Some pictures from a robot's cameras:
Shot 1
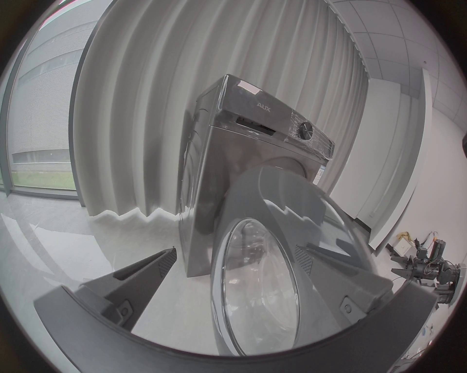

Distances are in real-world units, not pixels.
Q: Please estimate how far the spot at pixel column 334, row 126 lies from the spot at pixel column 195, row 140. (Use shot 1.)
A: 177.1 centimetres
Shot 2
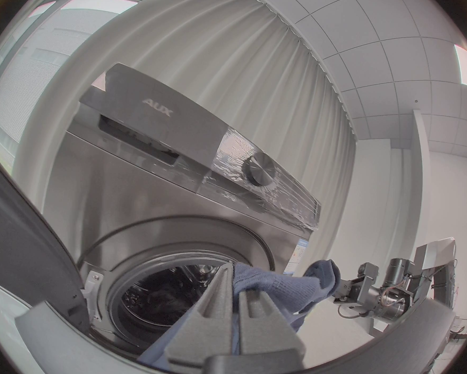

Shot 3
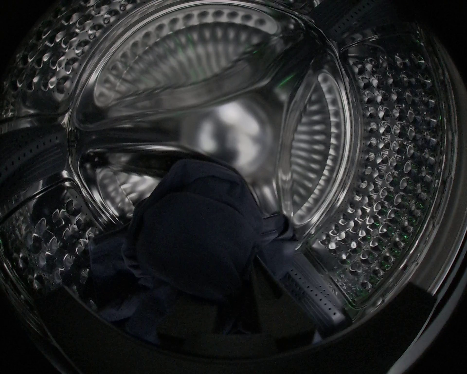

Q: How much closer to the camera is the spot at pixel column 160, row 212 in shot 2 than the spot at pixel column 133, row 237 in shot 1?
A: 47.1 centimetres
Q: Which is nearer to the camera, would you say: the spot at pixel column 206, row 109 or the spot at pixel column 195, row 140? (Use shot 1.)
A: the spot at pixel column 206, row 109
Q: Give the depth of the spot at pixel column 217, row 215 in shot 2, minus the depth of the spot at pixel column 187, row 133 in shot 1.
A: -46.1 centimetres
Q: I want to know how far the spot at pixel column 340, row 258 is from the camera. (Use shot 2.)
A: 168.8 centimetres
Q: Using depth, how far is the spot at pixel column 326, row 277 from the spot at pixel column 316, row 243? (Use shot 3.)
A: 7.4 centimetres
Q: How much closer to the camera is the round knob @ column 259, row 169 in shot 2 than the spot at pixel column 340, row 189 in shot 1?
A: 178.2 centimetres
